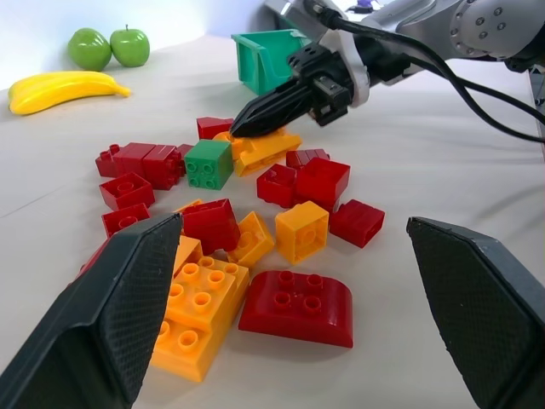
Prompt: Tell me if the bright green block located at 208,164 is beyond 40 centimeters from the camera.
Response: no

